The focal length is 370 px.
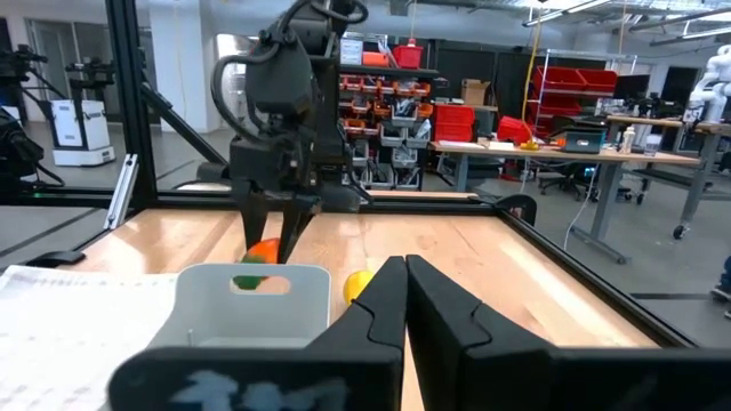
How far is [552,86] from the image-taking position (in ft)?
12.560

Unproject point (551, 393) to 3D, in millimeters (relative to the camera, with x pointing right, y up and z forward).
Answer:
(18, -18, 36)

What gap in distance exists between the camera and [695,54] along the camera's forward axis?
4.586 m

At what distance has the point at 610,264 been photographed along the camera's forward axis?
2.646 metres

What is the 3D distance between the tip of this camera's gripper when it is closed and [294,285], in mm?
264

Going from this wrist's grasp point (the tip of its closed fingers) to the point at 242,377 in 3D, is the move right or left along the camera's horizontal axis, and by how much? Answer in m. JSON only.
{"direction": "left", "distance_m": 0.022}

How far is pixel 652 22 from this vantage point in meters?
4.616

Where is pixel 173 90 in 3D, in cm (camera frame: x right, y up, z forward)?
(-253.9, 154.2, 482.4)

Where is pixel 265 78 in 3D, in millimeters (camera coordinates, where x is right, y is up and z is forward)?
(-91, 117, 332)

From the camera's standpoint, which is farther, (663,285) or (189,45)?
(189,45)

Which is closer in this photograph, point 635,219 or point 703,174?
point 703,174

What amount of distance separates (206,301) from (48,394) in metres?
0.124

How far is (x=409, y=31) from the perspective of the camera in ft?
14.976

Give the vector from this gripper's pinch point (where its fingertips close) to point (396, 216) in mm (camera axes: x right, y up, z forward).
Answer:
(51, 2, 647)

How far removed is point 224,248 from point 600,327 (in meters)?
0.515

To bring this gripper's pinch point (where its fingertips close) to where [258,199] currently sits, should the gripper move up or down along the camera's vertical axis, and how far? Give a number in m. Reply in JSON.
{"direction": "up", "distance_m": 0.028}

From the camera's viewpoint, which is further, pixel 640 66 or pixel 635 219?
pixel 640 66

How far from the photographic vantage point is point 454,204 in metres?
0.800

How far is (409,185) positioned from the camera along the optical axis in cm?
253.2

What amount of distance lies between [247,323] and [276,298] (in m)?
0.041

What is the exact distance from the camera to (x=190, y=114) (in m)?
4.906

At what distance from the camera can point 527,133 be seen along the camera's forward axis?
2.560 meters

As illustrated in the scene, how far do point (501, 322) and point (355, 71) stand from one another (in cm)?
242.4

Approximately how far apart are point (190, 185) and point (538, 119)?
12.239ft

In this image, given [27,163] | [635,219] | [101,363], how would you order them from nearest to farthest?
1. [101,363]
2. [27,163]
3. [635,219]

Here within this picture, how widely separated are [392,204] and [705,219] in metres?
4.567

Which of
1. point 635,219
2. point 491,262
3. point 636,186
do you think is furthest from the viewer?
point 636,186
